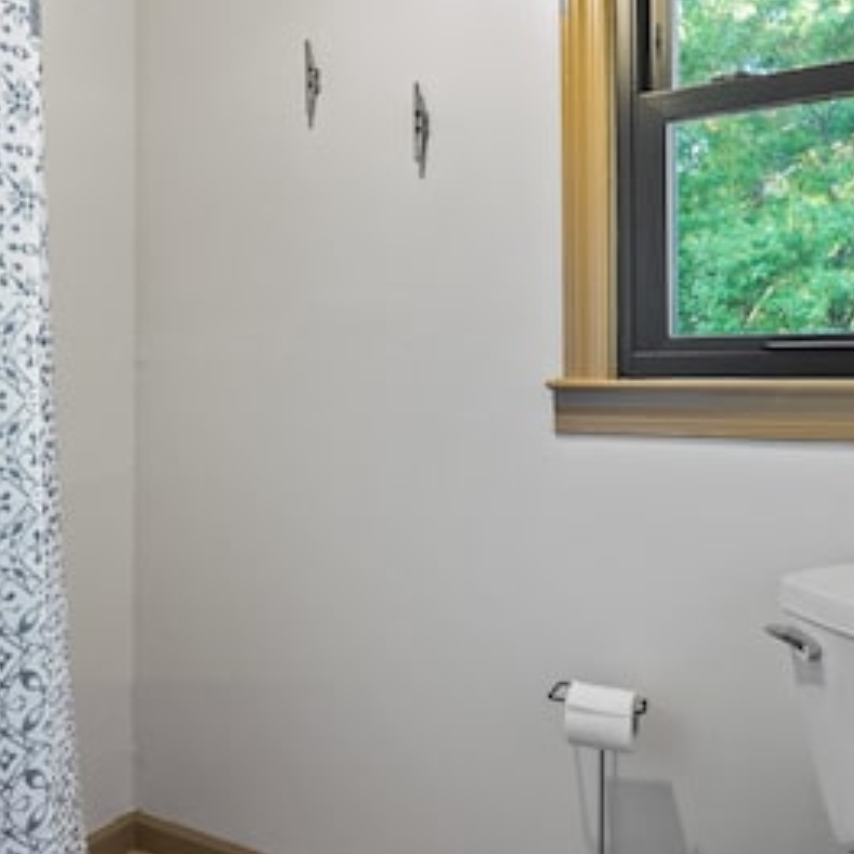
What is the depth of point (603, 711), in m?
1.420
